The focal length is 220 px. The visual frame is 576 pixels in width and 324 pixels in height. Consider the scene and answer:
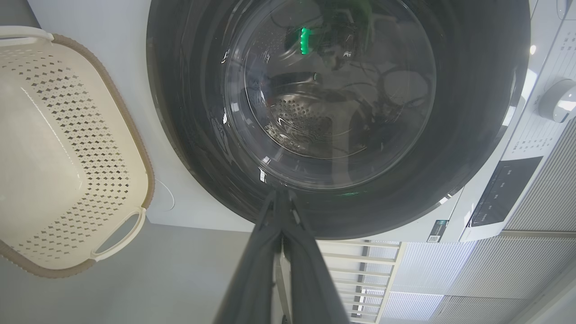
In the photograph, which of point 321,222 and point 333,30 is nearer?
point 333,30

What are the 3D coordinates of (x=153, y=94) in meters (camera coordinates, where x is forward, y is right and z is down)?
(0.309, -0.191, -0.091)

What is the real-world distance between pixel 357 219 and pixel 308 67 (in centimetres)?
25.6

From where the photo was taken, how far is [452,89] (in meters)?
0.265

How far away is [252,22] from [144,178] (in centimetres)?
32.8

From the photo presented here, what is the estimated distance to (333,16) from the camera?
26.9 centimetres

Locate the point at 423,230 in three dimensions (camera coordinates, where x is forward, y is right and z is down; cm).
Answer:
(41.2, 25.7, 13.9)

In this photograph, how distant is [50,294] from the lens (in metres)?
0.337

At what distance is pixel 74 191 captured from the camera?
0.391m

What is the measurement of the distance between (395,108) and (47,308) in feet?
2.065

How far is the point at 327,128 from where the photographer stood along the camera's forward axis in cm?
35.1

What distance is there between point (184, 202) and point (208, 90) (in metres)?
0.278

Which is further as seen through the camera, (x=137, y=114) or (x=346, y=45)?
(x=137, y=114)

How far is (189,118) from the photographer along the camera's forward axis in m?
0.318

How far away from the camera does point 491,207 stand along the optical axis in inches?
14.34

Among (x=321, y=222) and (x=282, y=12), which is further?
(x=321, y=222)

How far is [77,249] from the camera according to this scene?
12.25 inches

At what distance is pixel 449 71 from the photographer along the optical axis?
26.0 centimetres

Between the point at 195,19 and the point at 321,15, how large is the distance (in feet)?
0.496

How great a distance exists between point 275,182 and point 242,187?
0.056m

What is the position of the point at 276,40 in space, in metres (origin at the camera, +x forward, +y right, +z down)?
(0.300, -0.015, -0.161)
